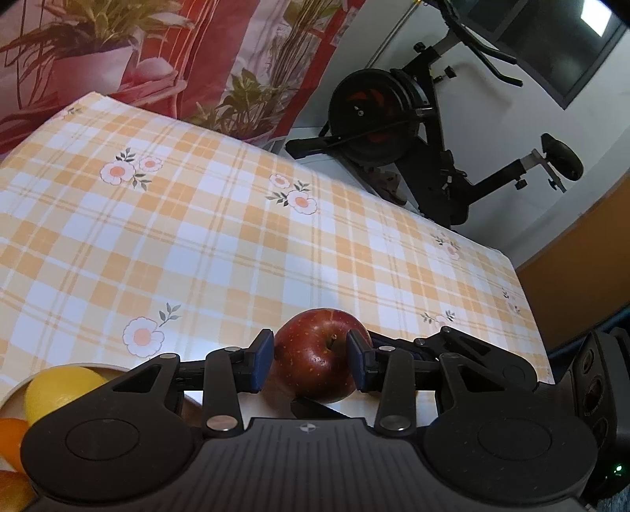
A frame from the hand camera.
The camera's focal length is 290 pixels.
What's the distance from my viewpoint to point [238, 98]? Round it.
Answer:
Point [238, 98] is at a depth of 63 centimetres.
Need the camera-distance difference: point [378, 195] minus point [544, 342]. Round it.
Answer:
The depth gap between point [544, 342] and the farther point [378, 195] is 70 centimetres.
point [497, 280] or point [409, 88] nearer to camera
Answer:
Comparing point [497, 280] and point [409, 88], the smaller distance from the camera belongs to point [497, 280].
